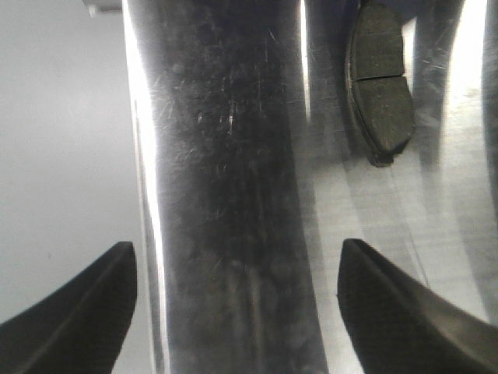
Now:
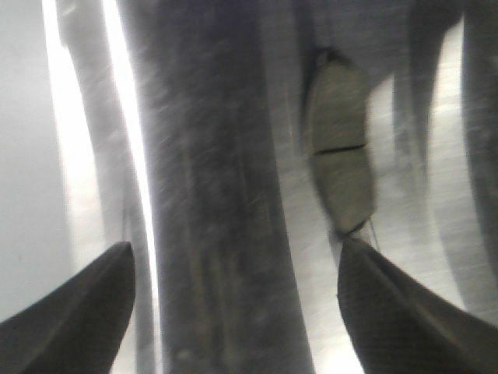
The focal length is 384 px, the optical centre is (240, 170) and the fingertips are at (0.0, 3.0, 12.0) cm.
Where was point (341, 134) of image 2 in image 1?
[379, 64]
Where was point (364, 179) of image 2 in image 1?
[404, 103]
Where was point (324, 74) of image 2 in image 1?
[362, 12]
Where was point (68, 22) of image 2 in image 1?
out of view
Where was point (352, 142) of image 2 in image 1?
[390, 71]
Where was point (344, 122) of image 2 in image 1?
[382, 54]
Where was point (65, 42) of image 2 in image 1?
out of view
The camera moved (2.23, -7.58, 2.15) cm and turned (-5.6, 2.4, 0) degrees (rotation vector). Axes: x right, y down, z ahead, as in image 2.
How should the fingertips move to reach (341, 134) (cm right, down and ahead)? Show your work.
Match in image 1: (379, 64)
Lens distortion: small
Corrected for the turn = (379, 64) rotated by (5.6, -2.4, 0) degrees = (365, 24)
Shift in y = 24 - 134 = -110 px
Pixels from centre = 24 - 170 = -146 px
Depth = (focal length * move down - pixels from centre * move ahead) / shift = (384 * (-7.58) - (-146) * 2.15) / (-110) = (-2910.72 - (-313.9)) / (-110) = -2596.82 / (-110) = 23.6 cm
Right of the camera = (x - centre x) * depth / focal length = (341 - 240) * 23.6 / 384 = 6.2 cm
Down from the camera = (y - centre y) * depth / focal length = (134 - 170) * 23.6 / 384 = -2.2 cm
From the fingertips = (right, down, depth) - fingertips = (6.2, -2.2, 23.6) - (0.0, 3.0, 12.0) = (6.2, -5.2, 11.6) cm
Between the fingers? no
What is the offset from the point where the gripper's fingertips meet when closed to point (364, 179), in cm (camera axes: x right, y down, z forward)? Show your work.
Match in image 1: (404, 103)
Lens distortion: small
Corrected for the turn = (404, 103) rotated by (5.6, -2.4, 0) degrees = (389, 65)
Shift in y = 65 - 179 = -114 px
Pixels from centre = 65 - 170 = -105 px
Depth = (focal length * move down - pixels from centre * move ahead) / shift = (384 * (-7.58) - (-105) * 2.15) / (-114) = (-2910.72 - (-225.75)) / (-114) = -2684.97 / (-114) = 23.6 cm
Right of the camera = (x - centre x) * depth / focal length = (364 - 240) * 23.6 / 384 = 7.6 cm
Down from the camera = (y - centre y) * depth / focal length = (179 - 170) * 23.6 / 384 = 0.6 cm
From the fingertips = (right, down, depth) - fingertips = (7.6, 0.6, 23.6) - (0.0, 3.0, 12.0) = (7.6, -2.4, 11.6) cm
Between the fingers? no
